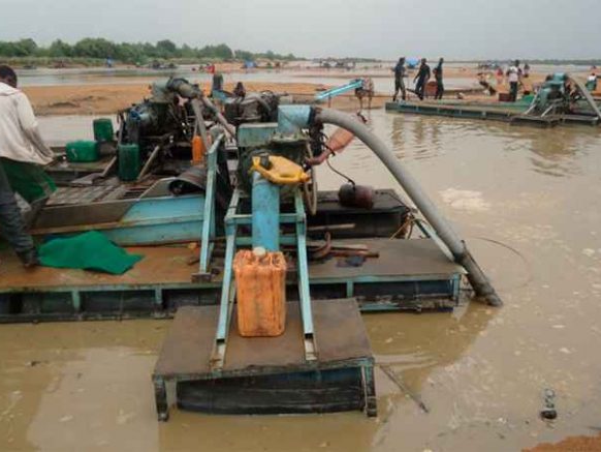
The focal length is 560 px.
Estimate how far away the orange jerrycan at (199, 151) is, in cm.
675.4
